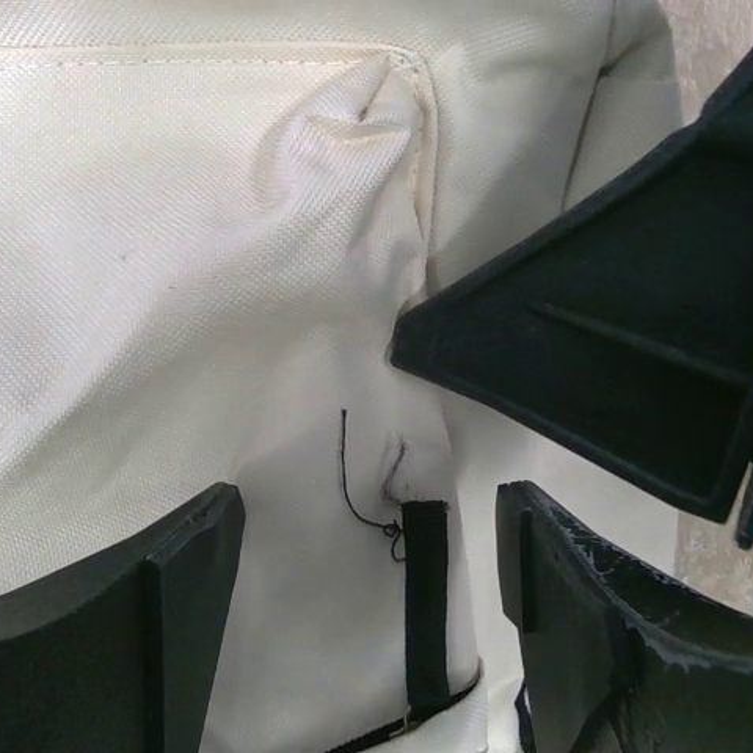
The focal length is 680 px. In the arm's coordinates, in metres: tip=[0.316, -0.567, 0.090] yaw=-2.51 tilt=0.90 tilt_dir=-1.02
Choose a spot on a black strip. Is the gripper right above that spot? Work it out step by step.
Black strip: at (424, 513)
Spot straight below the gripper: (373, 488)
Offset right in the image ≈ 0.013 m
Offset up in the image ≈ -0.007 m
Image right, in the arm's axes = (cos(yaw), sin(yaw)) = (cos(-2.51), sin(-2.51)) = (-0.807, -0.590)
Image up, in the arm's axes = (-sin(yaw), cos(yaw)) = (0.590, -0.807)
Move = offset right · image right + offset up · image up = 0.013 · (-0.807, -0.590) + (-0.007) · (0.590, -0.807) = (-0.015, -0.002) m
New position = tip + move = (0.316, -0.567) + (-0.015, -0.002) = (0.301, -0.569) m
Length of the move = √((-0.015)² + (-0.002)²) = 0.015 m
Lined up (within 0.02 m)? 0.015 < 0.02, so yes
